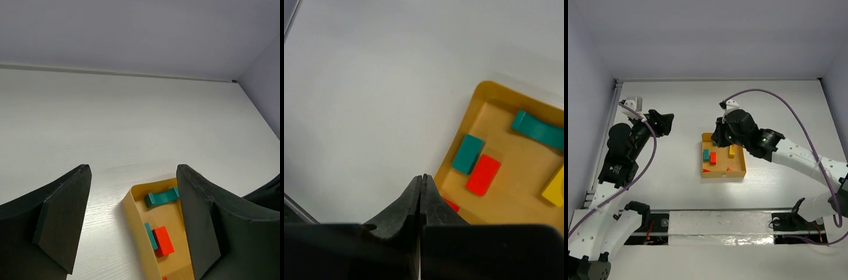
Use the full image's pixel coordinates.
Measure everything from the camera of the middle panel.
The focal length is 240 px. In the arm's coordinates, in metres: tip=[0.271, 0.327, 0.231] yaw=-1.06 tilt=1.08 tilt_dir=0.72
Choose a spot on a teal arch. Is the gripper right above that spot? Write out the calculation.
Teal arch: pixel (544, 130)
Spot straight below the gripper: (478, 185)
Offset right in the image ≈ 0.084 m
Offset up in the image ≈ 0.065 m
Image right, in the arm's axes = (cos(yaw), sin(yaw)) = (cos(-1.06), sin(-1.06)) = (0.489, -0.872)
Image up, in the arm's axes = (-sin(yaw), cos(yaw)) = (0.872, 0.489)
Move = offset right × image right + offset up × image up = 0.084 × (0.489, -0.872) + 0.065 × (0.872, 0.489) = (0.098, -0.041) m
Goal = tip + move = (0.271, 0.327) + (0.098, -0.041) = (0.369, 0.286) m
Distance to move = √(0.098² + (-0.041)²) = 0.106 m
Lined up (within 0.02 m)? 0.106 ≥ 0.02, so no
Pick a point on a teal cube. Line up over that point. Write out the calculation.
Teal cube: pixel (468, 152)
Spot straight below the gripper: (478, 185)
Offset right in the image ≈ -0.011 m
Offset up in the image ≈ 0.043 m
Image right, in the arm's axes = (cos(yaw), sin(yaw)) = (cos(-1.06), sin(-1.06)) = (0.489, -0.872)
Image up, in the arm's axes = (-sin(yaw), cos(yaw)) = (0.872, 0.489)
Move = offset right × image right + offset up × image up = -0.011 × (0.489, -0.872) + 0.043 × (0.872, 0.489) = (0.032, 0.031) m
Goal = tip + move = (0.271, 0.327) + (0.032, 0.031) = (0.303, 0.358) m
Distance to move = √(0.032² + 0.031²) = 0.045 m
Lined up before the move (within 0.02 m)? 0.045 ≥ 0.02, so no
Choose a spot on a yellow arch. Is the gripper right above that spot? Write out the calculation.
Yellow arch: pixel (555, 192)
Spot straight below the gripper: (478, 185)
Offset right in the image ≈ 0.090 m
Offset up in the image ≈ -0.011 m
Image right, in the arm's axes = (cos(yaw), sin(yaw)) = (cos(-1.06), sin(-1.06)) = (0.489, -0.872)
Image up, in the arm's axes = (-sin(yaw), cos(yaw)) = (0.872, 0.489)
Move = offset right × image right + offset up × image up = 0.090 × (0.489, -0.872) + (-0.011) × (0.872, 0.489) = (0.034, -0.084) m
Goal = tip + move = (0.271, 0.327) + (0.034, -0.084) = (0.305, 0.243) m
Distance to move = √(0.034² + (-0.084)²) = 0.091 m
Lined up (within 0.02 m)? 0.091 ≥ 0.02, so no
